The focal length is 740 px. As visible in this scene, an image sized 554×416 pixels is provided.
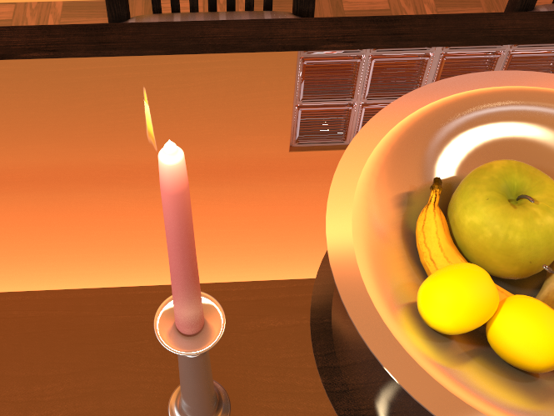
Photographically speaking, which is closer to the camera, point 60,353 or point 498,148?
point 60,353

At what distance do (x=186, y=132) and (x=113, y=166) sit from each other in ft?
0.24

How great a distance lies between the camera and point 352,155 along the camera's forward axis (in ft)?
1.86

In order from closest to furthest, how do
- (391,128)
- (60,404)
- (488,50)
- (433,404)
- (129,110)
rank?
(433,404)
(60,404)
(391,128)
(129,110)
(488,50)

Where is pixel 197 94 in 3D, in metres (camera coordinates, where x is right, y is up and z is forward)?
(-0.08, 0.11, 0.70)

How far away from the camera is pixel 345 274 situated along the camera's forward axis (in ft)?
1.66

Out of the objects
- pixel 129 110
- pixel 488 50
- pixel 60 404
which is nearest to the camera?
pixel 60 404

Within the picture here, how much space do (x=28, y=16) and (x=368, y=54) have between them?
111 centimetres

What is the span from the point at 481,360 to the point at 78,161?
0.37 m

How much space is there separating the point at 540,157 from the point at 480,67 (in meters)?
0.16

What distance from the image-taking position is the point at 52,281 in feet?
1.88

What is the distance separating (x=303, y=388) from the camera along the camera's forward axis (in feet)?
1.75

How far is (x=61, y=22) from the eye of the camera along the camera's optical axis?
5.22 ft

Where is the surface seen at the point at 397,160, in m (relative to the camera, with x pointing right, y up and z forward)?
(0.09, 0.04, 0.57)

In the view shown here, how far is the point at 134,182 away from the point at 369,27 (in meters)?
0.30

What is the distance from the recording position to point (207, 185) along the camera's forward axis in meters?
0.63

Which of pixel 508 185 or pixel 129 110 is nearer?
pixel 508 185

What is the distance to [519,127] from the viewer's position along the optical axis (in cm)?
61

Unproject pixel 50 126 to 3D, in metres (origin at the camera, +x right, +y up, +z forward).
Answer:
(-0.21, 0.07, 0.67)

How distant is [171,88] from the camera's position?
70 cm

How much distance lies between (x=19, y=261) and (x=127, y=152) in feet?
0.45

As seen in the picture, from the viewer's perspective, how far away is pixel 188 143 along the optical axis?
2.16 ft

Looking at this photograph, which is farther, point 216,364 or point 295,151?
point 295,151
